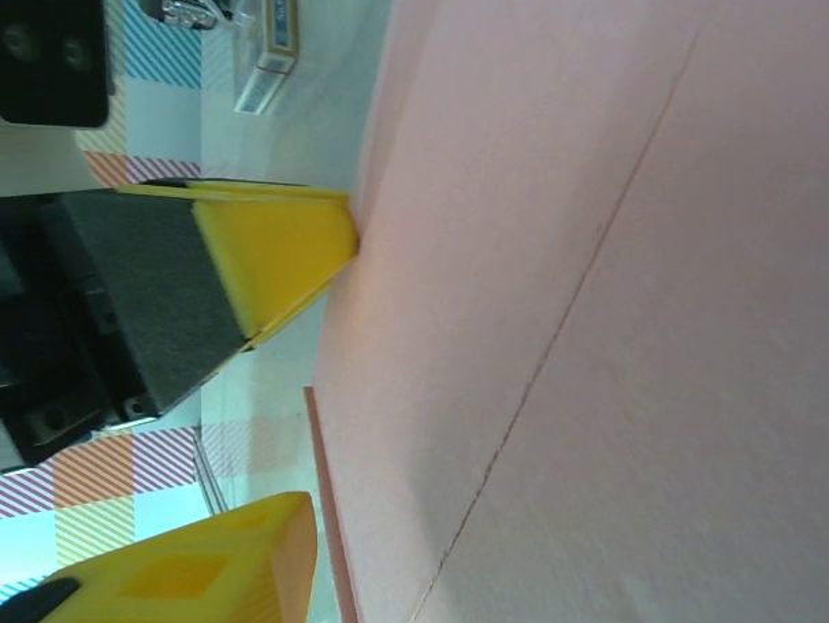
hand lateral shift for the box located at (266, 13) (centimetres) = left 9.7
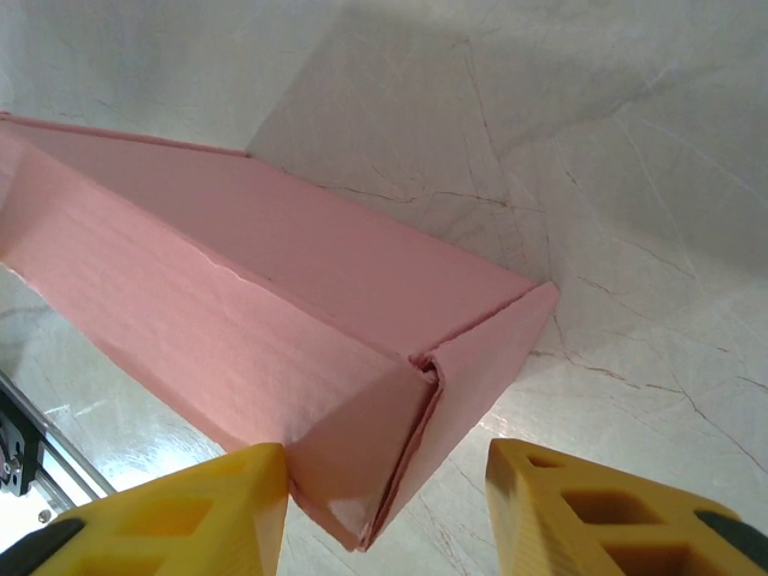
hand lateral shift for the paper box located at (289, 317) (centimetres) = left 1.8
